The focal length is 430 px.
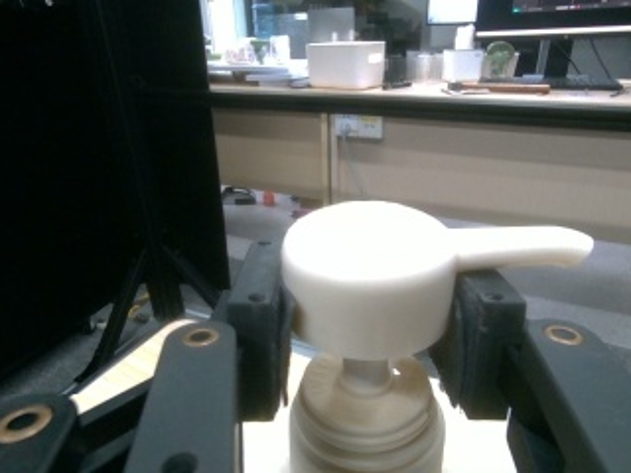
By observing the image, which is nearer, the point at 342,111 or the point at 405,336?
the point at 405,336

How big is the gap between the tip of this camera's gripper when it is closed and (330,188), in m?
1.558

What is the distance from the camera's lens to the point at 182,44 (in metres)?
1.069

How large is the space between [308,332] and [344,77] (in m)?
1.502

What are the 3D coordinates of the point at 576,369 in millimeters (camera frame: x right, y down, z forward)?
(38, 19, 61)

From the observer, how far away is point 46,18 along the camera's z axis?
41.63 inches

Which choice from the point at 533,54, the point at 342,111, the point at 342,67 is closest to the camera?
the point at 342,111

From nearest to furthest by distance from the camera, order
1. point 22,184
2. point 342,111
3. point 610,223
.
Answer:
1. point 342,111
2. point 22,184
3. point 610,223

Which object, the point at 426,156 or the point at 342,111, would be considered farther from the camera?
the point at 426,156

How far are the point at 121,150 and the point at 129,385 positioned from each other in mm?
942

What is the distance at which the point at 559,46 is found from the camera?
61.14 inches

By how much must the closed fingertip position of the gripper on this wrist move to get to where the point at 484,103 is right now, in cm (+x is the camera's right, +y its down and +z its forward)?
(33.3, -27.7, 75.4)

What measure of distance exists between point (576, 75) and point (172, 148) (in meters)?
1.480

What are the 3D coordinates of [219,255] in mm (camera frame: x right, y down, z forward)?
(-299, 59, 1349)

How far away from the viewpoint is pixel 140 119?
1.200 metres

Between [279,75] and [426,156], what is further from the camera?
[279,75]

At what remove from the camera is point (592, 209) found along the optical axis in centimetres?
124.9

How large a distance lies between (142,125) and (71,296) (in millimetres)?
591

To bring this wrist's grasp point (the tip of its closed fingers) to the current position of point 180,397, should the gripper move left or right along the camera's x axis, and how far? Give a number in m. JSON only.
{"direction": "left", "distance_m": 0.027}

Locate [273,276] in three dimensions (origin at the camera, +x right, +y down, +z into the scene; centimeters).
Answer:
(-0.8, 0.8, 8.5)

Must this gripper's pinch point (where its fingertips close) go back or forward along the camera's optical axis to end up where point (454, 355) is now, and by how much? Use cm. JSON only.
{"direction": "back", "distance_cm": 2.8}

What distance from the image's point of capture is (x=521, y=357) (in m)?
0.072

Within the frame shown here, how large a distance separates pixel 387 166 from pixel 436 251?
4.875 feet

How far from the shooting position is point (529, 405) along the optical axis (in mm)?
69

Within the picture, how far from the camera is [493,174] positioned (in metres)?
1.342

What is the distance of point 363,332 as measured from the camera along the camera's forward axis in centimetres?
7.7

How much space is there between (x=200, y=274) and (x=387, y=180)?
73.0 centimetres
